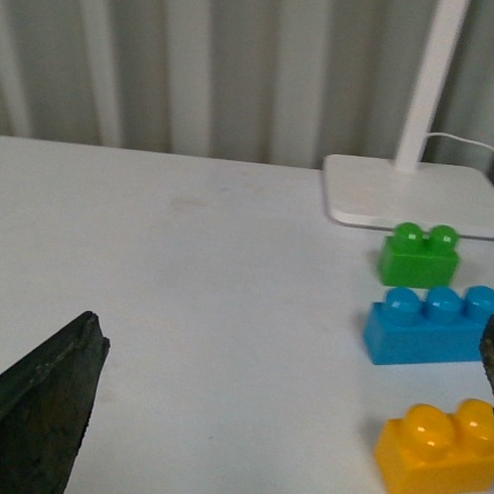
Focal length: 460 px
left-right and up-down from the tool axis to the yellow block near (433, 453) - 8.9 cm right, 14.6 cm down.
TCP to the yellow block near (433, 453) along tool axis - 7.2 cm.
